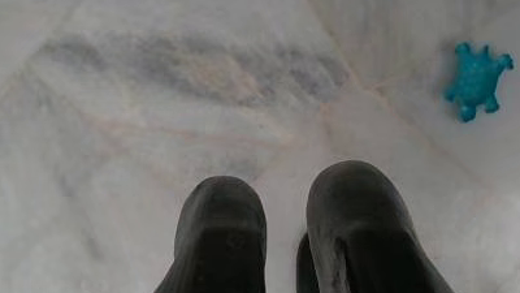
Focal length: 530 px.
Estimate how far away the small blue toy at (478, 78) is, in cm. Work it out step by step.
Actual span ≈ 9.0 cm
Opposite edges: (468, 120), (487, 46)
Span in the image = sqrt((487 - 468)^2 + (120 - 46)^2) = 76 px
Depth = focal length * actual span / span in the image = 530 * 9.0 / 76 = 62.8 cm
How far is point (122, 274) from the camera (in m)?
0.655
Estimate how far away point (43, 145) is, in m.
0.663
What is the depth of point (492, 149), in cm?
63.4
